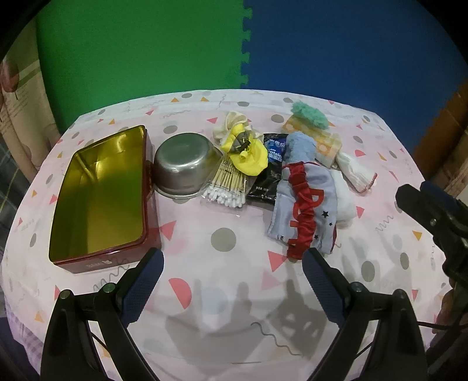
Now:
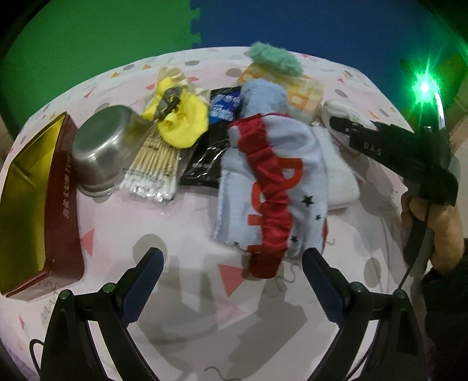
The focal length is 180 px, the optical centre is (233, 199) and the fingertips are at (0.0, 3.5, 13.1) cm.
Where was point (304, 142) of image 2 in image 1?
[325, 180]
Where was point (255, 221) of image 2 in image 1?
[294, 225]
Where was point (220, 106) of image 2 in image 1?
[274, 150]
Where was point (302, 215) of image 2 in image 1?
[321, 222]
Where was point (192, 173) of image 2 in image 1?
[255, 192]
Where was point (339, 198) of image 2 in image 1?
[343, 214]
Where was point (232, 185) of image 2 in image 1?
[282, 202]
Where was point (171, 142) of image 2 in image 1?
[242, 170]
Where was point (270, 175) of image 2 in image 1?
[305, 198]
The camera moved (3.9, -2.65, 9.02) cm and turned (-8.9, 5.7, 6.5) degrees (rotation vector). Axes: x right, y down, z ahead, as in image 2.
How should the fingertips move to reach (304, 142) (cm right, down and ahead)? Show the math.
In image 1: (325, 180)
Lens distortion: too large to triangulate
Estimated depth ≈ 12.0 cm
Right of the camera ≈ 5.2 cm
Down from the camera ≈ -4.2 cm
Offset = (right, down, depth) - fingertips = (5.2, -4.2, 12.0) - (0.0, 3.5, 13.1) = (5.2, -7.7, -1.1) cm
Between the fingers? no
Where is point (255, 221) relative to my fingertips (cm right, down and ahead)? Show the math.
In image 1: (294, 225)
Lens distortion: small
With the camera's turn undone = (294, 225) rotated by (8.9, -5.7, -6.5) degrees = (275, 191)
Disparity in y = 191 - 221 = -30 px
Pixels from centre = 191 - 199 = -8 px
Depth = (focal length * move down - pixels from centre * move ahead) / disparity = (180 * (-2.65) - (-8) * 9.02) / (-30) = (-477 - (-72.16)) / (-30) = -404.84 / (-30) = 13.5 cm
Right of the camera = (x - centre x) * depth / focal length = (255 - 233) * 13.5 / 180 = 1.6 cm
Down from the camera = (y - centre y) * depth / focal length = (221 - 199) * 13.5 / 180 = 1.6 cm
Offset = (right, down, depth) - fingertips = (1.6, 1.6, 13.5) - (0.0, 3.5, 13.1) = (1.6, -1.9, 0.4) cm
Between the fingers? maybe
